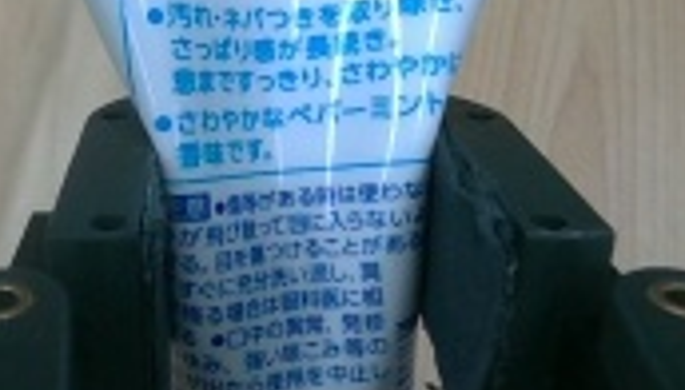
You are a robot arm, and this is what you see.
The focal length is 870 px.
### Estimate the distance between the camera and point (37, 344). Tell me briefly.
Depth: 6.7 cm.

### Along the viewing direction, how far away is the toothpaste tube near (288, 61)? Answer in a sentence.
That's 8.9 cm.

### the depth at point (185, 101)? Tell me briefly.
Roughly 8.9 cm.

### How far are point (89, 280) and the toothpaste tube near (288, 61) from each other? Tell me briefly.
About 3.0 cm.

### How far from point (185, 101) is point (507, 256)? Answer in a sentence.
My estimate is 3.6 cm.

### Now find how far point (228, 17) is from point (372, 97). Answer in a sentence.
The distance is about 1.7 cm.

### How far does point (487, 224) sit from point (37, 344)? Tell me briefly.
Just about 4.3 cm.

